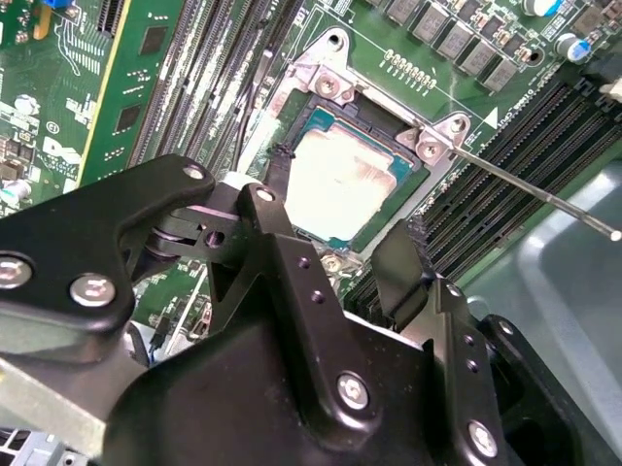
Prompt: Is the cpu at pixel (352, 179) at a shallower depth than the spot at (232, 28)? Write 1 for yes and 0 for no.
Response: 0

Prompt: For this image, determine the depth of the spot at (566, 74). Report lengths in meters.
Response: around 0.134 meters

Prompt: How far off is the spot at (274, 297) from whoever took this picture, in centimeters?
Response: around 7.8 centimeters

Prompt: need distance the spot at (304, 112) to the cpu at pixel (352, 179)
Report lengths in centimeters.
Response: around 3.2 centimeters

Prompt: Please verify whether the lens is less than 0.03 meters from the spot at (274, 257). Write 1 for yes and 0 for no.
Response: 0

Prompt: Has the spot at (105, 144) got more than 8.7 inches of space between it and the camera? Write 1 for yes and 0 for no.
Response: 0

